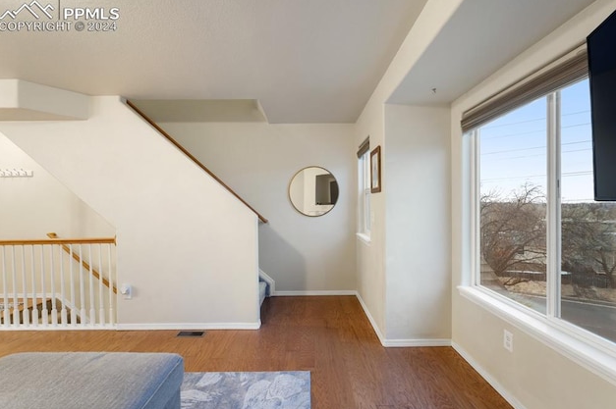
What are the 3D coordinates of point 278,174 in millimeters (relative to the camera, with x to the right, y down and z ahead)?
(-400, -413, 4255)

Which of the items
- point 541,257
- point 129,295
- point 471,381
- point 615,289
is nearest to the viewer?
point 615,289

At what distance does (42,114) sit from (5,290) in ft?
6.02

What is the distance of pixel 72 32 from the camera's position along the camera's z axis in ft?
6.43

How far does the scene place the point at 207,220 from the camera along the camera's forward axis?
3178 millimetres

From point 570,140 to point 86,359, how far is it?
2718 mm

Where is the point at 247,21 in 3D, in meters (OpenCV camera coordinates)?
(-0.36, -1.07, 1.84)

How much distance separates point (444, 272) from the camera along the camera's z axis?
2.68 meters

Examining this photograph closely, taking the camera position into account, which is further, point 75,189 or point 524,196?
point 75,189

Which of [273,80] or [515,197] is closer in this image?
[515,197]

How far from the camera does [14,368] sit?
1503mm

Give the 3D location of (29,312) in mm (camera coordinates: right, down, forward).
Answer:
(-3590, 1397, 4058)

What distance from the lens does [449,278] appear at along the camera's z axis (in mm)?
2686

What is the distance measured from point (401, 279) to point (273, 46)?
209 cm

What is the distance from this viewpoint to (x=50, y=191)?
165 inches

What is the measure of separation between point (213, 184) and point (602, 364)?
9.86 ft

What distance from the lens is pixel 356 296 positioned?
165 inches

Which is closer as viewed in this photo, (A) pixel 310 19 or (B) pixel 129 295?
(A) pixel 310 19

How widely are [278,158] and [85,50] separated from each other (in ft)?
7.86

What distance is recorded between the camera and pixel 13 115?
287 centimetres

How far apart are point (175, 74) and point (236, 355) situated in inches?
93.8

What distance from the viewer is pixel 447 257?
268cm

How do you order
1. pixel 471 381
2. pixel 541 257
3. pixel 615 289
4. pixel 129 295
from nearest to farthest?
1. pixel 615 289
2. pixel 541 257
3. pixel 471 381
4. pixel 129 295
